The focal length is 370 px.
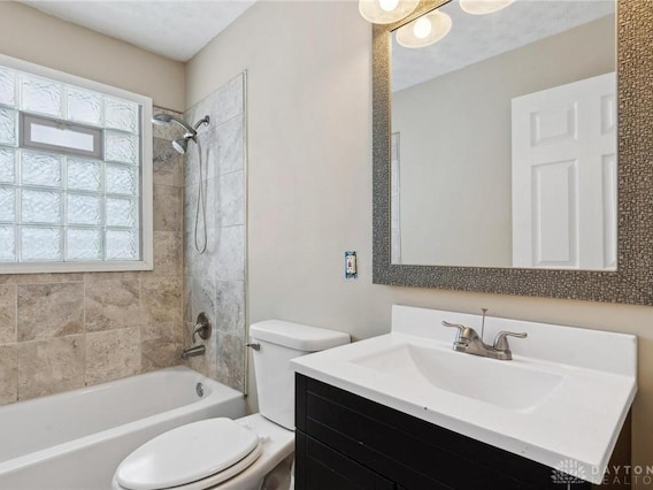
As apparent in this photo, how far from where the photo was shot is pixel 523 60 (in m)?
1.11

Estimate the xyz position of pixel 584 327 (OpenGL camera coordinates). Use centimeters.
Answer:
(66, -21, -99)

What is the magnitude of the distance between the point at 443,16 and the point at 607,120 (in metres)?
0.64

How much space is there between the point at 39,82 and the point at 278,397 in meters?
2.17

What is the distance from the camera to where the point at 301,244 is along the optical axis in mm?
1743

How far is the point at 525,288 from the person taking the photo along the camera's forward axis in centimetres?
106

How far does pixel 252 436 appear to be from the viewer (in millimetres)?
1380

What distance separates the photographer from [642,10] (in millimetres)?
916

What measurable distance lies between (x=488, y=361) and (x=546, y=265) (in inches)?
12.2

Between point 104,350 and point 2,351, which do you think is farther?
point 104,350

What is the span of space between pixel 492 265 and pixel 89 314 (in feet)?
7.24

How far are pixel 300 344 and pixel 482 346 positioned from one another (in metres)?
0.65

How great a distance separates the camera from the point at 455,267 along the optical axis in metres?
1.21

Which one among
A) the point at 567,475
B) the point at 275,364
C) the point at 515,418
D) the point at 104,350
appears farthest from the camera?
the point at 104,350

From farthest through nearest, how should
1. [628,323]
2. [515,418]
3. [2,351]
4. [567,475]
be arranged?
[2,351], [628,323], [515,418], [567,475]

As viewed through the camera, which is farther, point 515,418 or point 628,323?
point 628,323

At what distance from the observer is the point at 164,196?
2526 mm

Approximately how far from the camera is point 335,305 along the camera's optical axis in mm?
1589

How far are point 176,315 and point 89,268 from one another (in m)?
0.65

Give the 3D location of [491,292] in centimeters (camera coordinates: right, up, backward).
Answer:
(49, -14, -113)

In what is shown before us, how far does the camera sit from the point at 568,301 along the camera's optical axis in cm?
101

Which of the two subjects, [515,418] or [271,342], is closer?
[515,418]

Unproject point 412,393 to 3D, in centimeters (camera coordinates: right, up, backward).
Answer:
(18, -32, -80)
